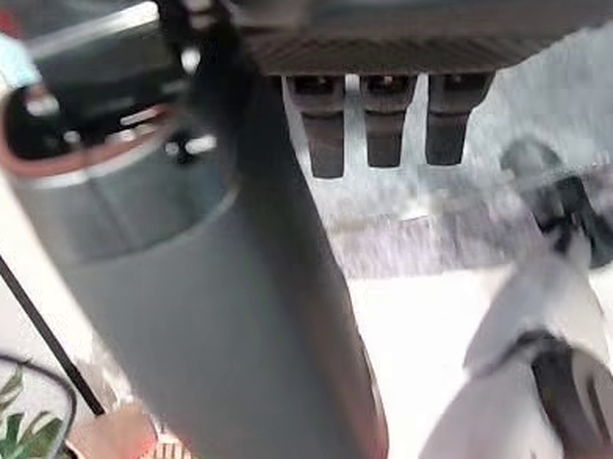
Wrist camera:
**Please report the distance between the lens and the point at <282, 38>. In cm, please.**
about 6.5 cm

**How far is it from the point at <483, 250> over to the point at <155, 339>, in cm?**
about 69.4 cm

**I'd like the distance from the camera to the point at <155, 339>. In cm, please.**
about 6.6 cm

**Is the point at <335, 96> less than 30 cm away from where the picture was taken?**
yes

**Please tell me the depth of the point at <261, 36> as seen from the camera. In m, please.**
about 0.064 m

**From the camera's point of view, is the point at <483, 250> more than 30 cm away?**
yes

